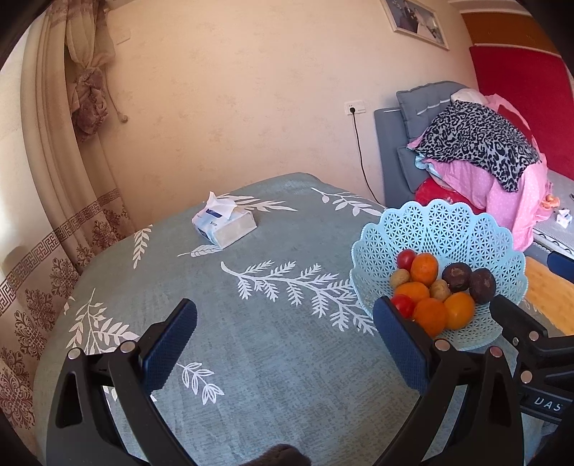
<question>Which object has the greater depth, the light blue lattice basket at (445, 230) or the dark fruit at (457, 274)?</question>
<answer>the light blue lattice basket</answer>
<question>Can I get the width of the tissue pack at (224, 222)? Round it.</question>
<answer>about 9 cm</answer>
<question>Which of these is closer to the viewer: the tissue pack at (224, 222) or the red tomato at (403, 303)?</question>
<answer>the red tomato</answer>
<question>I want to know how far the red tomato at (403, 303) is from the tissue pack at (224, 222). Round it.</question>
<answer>about 33 cm</answer>
